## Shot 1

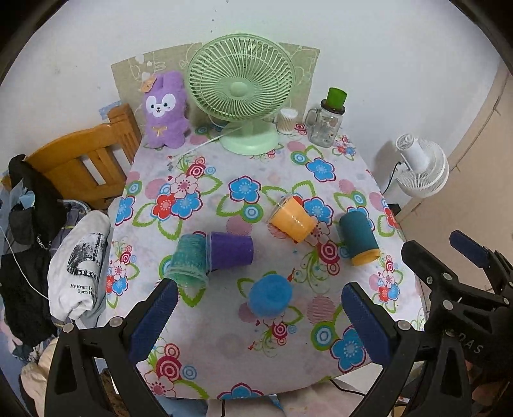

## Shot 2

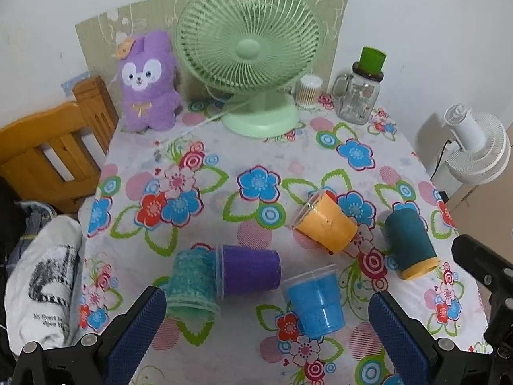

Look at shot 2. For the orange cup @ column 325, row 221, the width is 8.2 cm.
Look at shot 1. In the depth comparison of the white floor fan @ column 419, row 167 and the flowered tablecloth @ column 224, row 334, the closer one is the flowered tablecloth.
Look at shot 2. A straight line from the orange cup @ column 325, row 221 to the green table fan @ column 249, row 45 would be 26.6 cm long.
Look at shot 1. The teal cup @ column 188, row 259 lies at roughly 29.8 cm from the camera.
